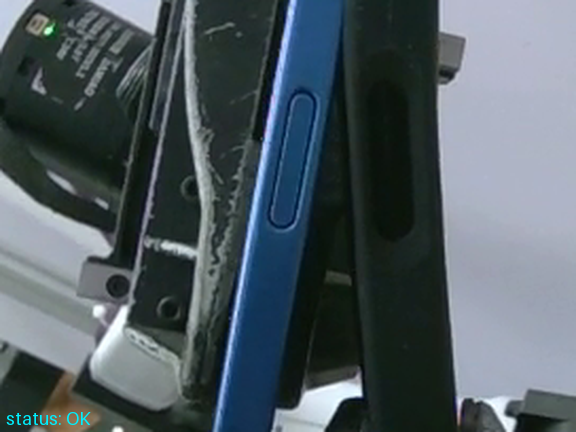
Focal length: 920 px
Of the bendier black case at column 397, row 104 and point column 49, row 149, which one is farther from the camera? Point column 49, row 149
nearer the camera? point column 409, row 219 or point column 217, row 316 Point column 409, row 219
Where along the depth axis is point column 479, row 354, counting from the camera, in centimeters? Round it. About 83 cm
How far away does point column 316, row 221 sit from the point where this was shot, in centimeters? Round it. About 12 cm
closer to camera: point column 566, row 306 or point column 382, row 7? Point column 382, row 7
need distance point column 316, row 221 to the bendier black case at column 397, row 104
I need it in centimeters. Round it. About 2 cm
